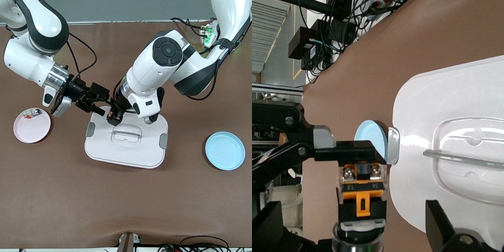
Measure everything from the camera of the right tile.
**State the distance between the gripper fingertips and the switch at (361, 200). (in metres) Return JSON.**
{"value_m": 0.012}

